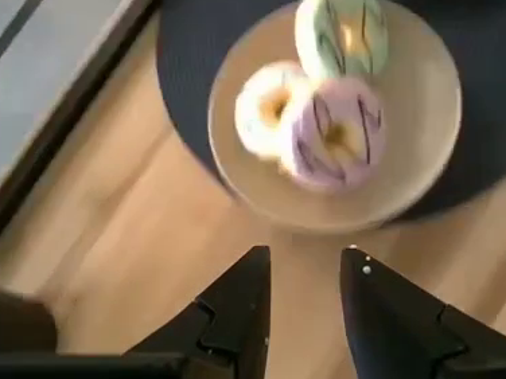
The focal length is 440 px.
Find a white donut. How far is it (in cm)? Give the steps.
Location: (277, 81)
Edge pixels: (247, 150), (285, 60)
Size in the image = √((285 − 247)² + (150 − 60)²) = 98 px
Actual size ≈ 8.1 cm
Depth = focal length × actual size / size in the image = 440 × 8.1 / 98 = 36.4 cm
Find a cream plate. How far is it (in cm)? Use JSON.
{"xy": [415, 85], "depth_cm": 35.3}
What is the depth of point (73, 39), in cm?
156.8
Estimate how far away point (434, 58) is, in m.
0.340
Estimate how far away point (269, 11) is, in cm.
41.5
